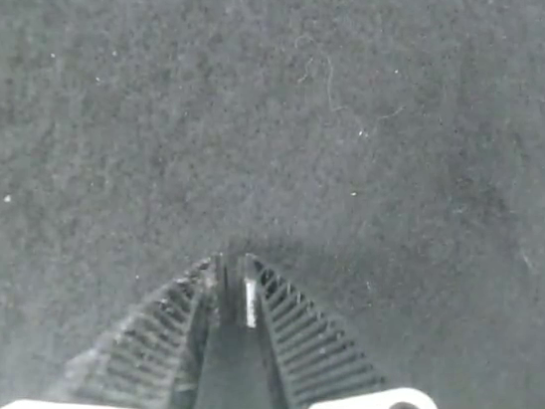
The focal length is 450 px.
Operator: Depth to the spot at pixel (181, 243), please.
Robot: That's 0.139 metres.
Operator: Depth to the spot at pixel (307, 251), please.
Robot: That's 0.144 metres.
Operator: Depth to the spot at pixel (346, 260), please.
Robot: That's 0.149 metres.
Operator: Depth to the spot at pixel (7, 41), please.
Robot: That's 0.132 metres.
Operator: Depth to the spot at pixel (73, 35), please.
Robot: That's 0.134 metres.
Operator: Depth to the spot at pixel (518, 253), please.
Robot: That's 0.158 metres.
